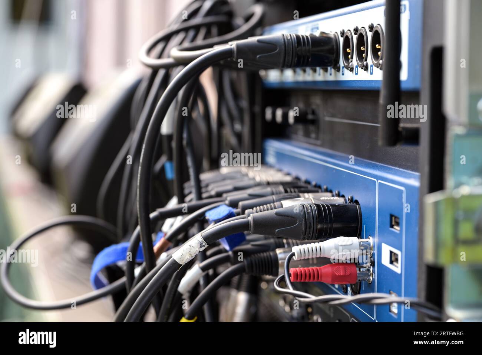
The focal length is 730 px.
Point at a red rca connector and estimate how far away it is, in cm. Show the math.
Position in the image: (331, 273)
Opposite edges: (289, 274), (370, 273)
Span in the image = sqrt((370 - 289)^2 + (274 - 273)^2) = 81 px
Actual span: about 4.2 cm
Depth = focal length * actual span / span in the image = 730 * 4.2 / 81 = 37.9 cm
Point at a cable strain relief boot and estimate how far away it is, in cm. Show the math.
Position in the image: (286, 222)
Opposite edges: (249, 223), (316, 221)
Span in the image = sqrt((316 - 249)^2 + (223 - 221)^2) = 67 px
Actual span: about 3.5 cm
Depth = focal length * actual span / span in the image = 730 * 3.5 / 67 = 38.1 cm
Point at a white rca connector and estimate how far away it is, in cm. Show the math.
Position in the image: (334, 249)
Opposite edges: (292, 251), (371, 246)
Span in the image = sqrt((371 - 292)^2 + (251 - 246)^2) = 79 px
Actual span: about 4.1 cm
Depth = focal length * actual span / span in the image = 730 * 4.1 / 79 = 37.9 cm
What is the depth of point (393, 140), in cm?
33.4
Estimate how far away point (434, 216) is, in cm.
28.1
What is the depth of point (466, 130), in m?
0.285
